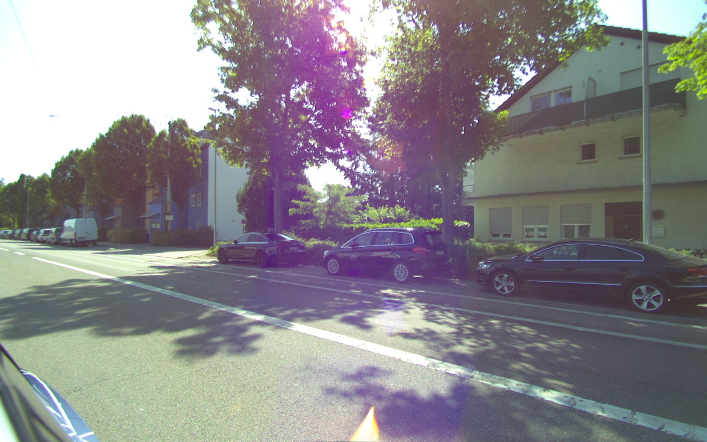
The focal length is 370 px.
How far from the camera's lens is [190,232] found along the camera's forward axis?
1292 inches

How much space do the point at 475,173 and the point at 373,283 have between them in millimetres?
12347

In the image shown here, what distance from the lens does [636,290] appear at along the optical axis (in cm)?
721

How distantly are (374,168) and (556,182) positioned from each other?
20189 millimetres

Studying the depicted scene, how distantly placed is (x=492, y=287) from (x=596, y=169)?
10.8 metres

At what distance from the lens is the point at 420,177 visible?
1416 inches

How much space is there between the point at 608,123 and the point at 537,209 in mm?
4703

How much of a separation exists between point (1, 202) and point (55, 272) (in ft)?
281

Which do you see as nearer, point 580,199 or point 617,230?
point 617,230

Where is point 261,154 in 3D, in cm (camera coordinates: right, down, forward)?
(-454, -335, 1927)

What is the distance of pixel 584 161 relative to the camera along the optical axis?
16746 mm

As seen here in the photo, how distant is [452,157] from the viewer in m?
12.8

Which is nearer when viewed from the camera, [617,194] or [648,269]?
[648,269]

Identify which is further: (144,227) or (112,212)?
(112,212)

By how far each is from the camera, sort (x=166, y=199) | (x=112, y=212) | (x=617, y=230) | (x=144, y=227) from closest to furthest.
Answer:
(x=617, y=230) < (x=166, y=199) < (x=144, y=227) < (x=112, y=212)

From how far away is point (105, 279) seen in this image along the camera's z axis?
1063 cm

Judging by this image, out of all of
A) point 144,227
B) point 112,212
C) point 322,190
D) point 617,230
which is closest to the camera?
point 617,230

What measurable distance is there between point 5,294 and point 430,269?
10.2 m

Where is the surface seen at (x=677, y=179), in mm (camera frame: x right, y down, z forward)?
(12739, -1523, 14194)

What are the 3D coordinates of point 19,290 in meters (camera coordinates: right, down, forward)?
(-7.68, 1.61, 8.59)

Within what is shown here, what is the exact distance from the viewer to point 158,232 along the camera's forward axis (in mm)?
32456

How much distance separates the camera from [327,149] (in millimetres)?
20167

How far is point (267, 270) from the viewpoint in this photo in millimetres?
14550
